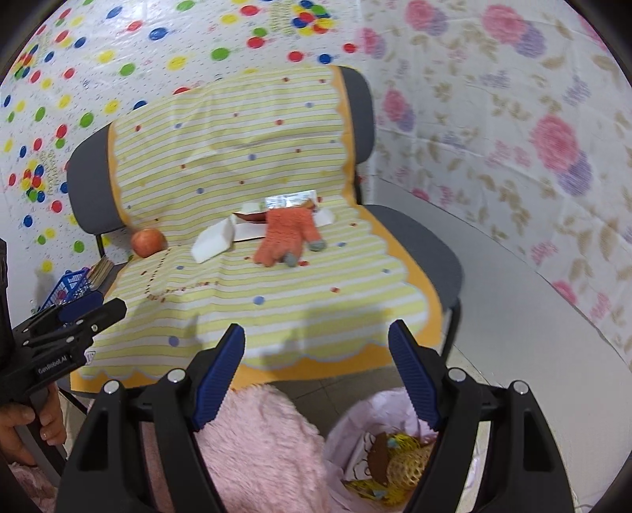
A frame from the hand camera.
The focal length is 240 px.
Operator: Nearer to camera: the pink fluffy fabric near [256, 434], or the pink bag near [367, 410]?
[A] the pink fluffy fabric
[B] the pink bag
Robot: A
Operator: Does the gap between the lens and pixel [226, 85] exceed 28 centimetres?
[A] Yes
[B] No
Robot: A
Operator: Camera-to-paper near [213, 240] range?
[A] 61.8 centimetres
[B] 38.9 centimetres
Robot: B
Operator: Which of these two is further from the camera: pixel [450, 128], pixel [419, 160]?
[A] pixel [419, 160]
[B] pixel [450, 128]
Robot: A
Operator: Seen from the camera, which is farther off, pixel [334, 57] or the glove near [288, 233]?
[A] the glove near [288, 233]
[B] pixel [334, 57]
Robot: B
